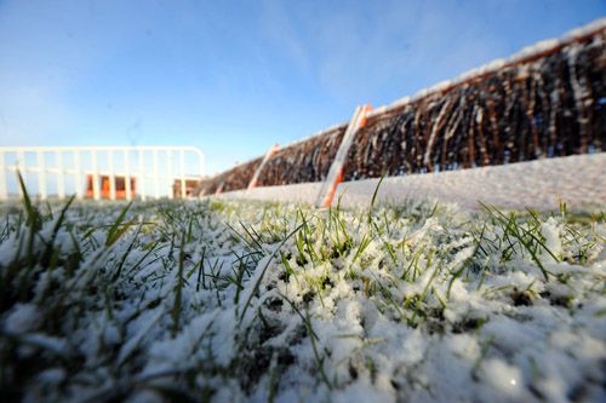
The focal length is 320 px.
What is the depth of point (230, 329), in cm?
144.2
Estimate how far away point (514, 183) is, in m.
2.659
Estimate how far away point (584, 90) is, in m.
2.460
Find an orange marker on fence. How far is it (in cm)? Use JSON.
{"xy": [342, 157], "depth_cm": 372.3}
